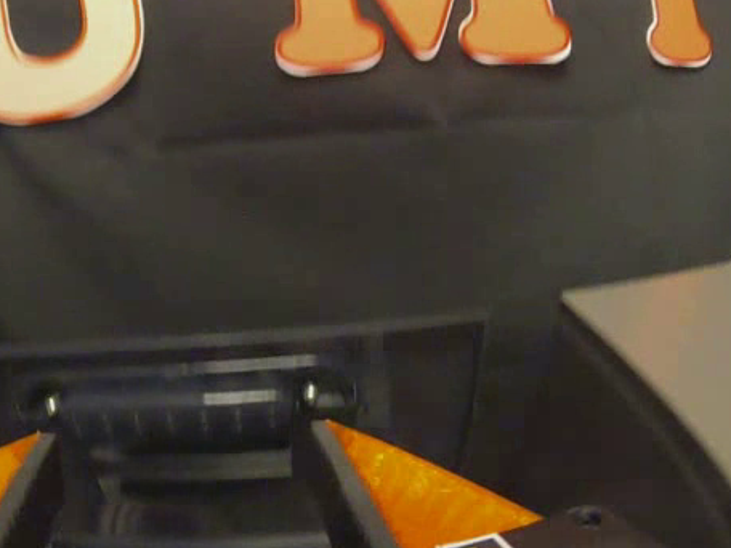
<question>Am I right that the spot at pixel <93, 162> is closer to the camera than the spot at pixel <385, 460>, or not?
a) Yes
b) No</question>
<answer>b</answer>
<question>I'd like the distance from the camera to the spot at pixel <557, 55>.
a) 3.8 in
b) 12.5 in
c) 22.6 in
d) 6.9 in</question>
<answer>c</answer>
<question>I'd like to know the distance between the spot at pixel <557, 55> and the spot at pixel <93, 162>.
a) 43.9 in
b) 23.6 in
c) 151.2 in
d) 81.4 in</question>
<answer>b</answer>
